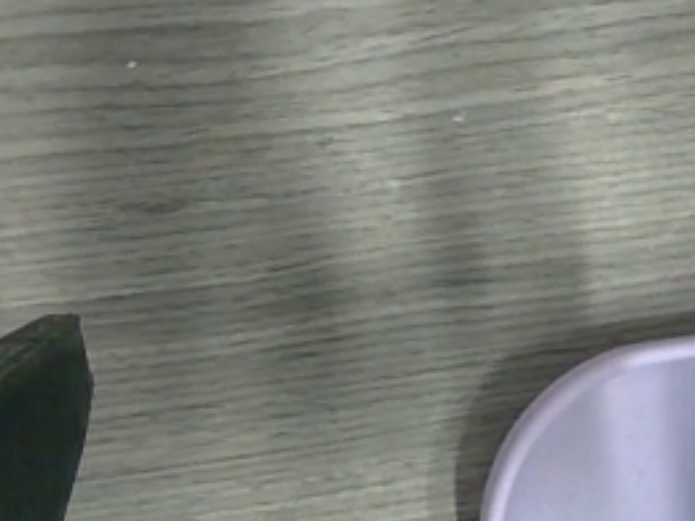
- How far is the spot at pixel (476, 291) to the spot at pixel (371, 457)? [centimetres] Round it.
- Estimated: 4 centimetres.
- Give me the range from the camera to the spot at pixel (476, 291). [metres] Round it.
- That's 0.19 metres.
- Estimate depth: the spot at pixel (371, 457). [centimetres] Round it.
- Close to 20 centimetres.
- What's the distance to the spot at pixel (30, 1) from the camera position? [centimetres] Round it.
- The depth is 18 centimetres.
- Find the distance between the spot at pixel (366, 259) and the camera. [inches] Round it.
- Roughly 8 inches from the viewpoint.
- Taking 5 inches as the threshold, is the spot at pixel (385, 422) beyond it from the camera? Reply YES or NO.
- YES.
